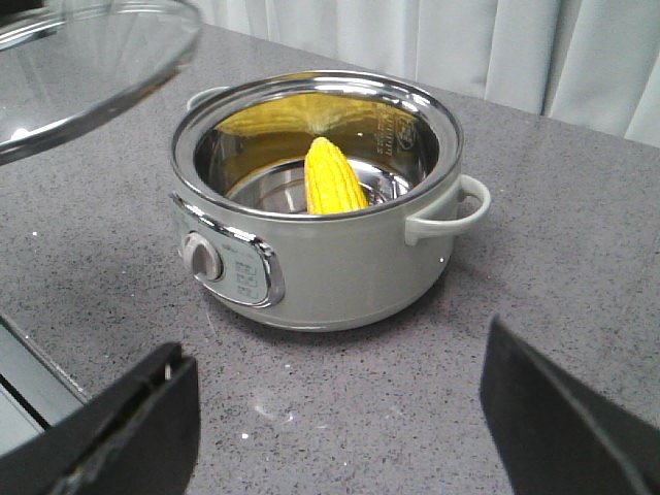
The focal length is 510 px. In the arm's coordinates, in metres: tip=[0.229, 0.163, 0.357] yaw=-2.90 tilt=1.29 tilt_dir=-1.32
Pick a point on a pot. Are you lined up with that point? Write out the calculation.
Pot: at (330, 268)
Going straight down, the gripper lands: below the picture
Offset right in the picture: about -0.009 m
Offset up in the picture: about 0.198 m
Picture right, in the arm's axes = (cos(yaw), sin(yaw)) = (cos(-2.90), sin(-2.90)) = (-0.971, -0.239)
Picture up, in the arm's axes = (-sin(yaw), cos(yaw)) = (0.239, -0.971)
Move = offset right * picture right + offset up * picture up = -0.009 * (-0.971, -0.239) + 0.198 * (0.239, -0.971) = (0.056, -0.190) m
Goal = tip + move = (0.229, 0.163) + (0.056, -0.190) = (0.285, -0.027) m
Distance to move = sqrt(0.056^2 + (-0.190)^2) = 0.198 m
Lined up (within 0.02 m)? 0.198 >= 0.02, so no
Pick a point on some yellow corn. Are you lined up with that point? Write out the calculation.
Yellow corn: at (332, 178)
Going straight down, the gripper lands: below the picture
Offset right in the picture: about -0.005 m
Offset up in the picture: about 0.307 m
Picture right, in the arm's axes = (cos(yaw), sin(yaw)) = (cos(-2.90), sin(-2.90)) = (-0.971, -0.239)
Picture up, in the arm's axes = (-sin(yaw), cos(yaw)) = (0.239, -0.971)
Move = offset right * picture right + offset up * picture up = -0.005 * (-0.971, -0.239) + 0.307 * (0.239, -0.971) = (0.078, -0.297) m
Goal = tip + move = (0.229, 0.163) + (0.078, -0.297) = (0.307, -0.134) m
Distance to move = sqrt(0.078^2 + (-0.297)^2) = 0.307 m
Lined up (within 0.02 m)? 0.307 >= 0.02, so no
